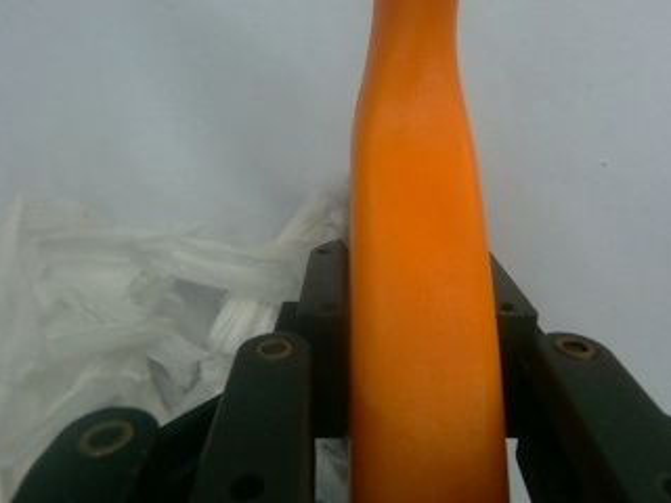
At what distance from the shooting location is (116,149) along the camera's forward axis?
0.16 m

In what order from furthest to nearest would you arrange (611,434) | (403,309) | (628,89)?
1. (628,89)
2. (403,309)
3. (611,434)

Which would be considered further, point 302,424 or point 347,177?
point 347,177

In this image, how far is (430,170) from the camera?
8.2 centimetres

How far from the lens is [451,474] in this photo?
0.208 ft

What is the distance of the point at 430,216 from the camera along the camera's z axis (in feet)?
0.26

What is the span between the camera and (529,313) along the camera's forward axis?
78 mm

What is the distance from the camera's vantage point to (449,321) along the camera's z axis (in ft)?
0.24

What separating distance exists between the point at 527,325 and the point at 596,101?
13.2 centimetres

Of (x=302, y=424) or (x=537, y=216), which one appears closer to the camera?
(x=302, y=424)

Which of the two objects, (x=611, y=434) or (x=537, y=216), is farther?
(x=537, y=216)

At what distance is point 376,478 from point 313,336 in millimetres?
25

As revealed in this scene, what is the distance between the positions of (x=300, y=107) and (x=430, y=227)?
102 mm

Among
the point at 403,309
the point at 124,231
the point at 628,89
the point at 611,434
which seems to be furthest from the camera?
the point at 628,89

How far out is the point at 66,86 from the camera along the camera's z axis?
0.16m

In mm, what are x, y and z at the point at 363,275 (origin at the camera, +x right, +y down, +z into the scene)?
(5, 4, 77)

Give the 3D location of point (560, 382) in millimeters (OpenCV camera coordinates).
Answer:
(32, 19, 63)

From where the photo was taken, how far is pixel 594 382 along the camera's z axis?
0.204 ft

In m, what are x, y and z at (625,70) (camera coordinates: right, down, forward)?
(0.114, -0.071, 0.173)

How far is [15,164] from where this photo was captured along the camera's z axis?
0.15m

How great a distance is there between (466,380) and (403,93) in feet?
0.18

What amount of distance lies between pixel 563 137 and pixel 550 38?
45mm

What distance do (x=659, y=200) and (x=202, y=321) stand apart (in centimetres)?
15.9
